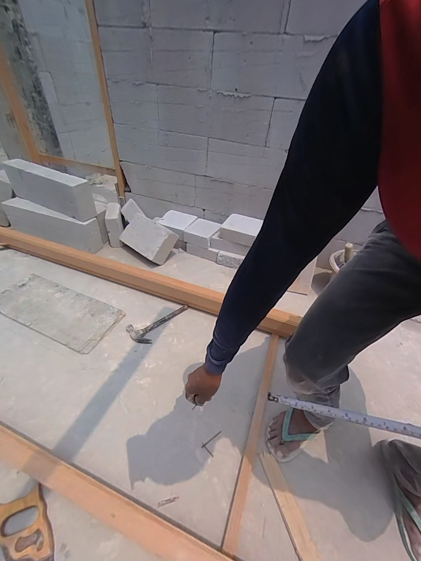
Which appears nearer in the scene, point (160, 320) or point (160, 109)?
point (160, 320)

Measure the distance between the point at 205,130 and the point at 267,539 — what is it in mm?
1510

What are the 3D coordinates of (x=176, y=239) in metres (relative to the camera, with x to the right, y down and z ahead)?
(-0.189, -0.225, 1.354)

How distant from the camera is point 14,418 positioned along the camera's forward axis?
744 mm

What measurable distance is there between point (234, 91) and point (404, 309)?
3.642 feet

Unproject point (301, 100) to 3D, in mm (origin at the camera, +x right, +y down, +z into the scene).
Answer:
(384, -763, 1033)

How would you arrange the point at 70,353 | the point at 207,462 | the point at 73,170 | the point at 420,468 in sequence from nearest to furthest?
the point at 420,468 → the point at 207,462 → the point at 70,353 → the point at 73,170

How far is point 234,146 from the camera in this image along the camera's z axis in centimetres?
119.4

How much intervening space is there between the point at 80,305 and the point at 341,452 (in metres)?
1.115

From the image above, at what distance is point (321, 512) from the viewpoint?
64.4 cm

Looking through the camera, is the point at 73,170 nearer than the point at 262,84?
No

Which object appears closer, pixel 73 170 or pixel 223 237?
pixel 223 237

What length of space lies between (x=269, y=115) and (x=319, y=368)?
1.098 meters

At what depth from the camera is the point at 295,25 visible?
2.972 feet

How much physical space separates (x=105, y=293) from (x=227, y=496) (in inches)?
35.89

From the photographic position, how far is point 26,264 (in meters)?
1.284

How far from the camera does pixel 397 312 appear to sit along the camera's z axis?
17.67 inches

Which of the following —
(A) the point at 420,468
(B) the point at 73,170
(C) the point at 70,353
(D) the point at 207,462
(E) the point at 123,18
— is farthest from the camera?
(B) the point at 73,170

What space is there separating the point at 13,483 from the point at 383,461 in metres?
1.023

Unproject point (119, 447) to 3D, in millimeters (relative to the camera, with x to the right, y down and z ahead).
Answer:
(-264, 486, 710)

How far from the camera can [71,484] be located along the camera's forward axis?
55.5 cm

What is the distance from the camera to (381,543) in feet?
2.001

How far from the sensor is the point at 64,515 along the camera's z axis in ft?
1.943
